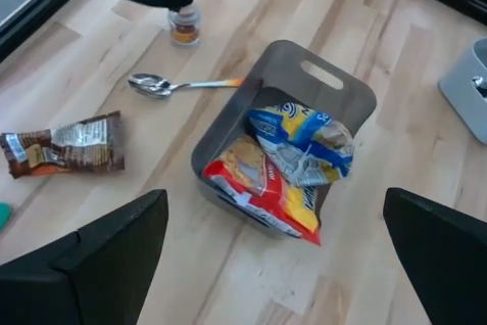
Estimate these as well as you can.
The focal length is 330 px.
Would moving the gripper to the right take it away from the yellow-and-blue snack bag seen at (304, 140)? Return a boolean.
False

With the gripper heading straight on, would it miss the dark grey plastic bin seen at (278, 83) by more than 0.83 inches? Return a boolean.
True

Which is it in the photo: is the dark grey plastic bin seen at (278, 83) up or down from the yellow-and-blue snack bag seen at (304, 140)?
Up

